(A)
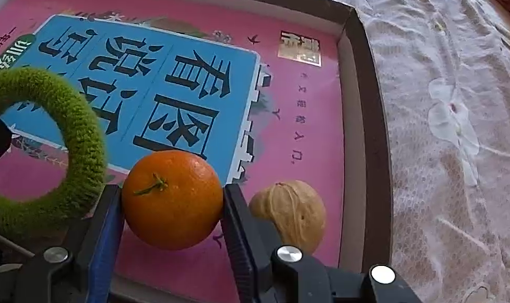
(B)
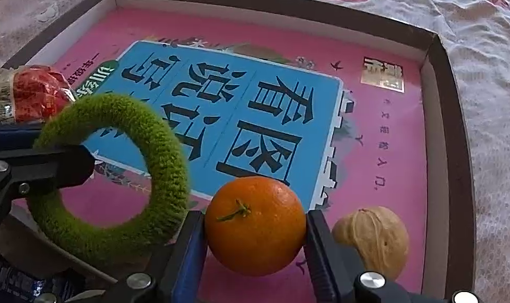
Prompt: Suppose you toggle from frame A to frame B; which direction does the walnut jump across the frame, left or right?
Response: right

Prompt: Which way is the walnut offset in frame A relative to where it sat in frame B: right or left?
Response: left

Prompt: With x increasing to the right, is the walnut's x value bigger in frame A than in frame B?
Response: no

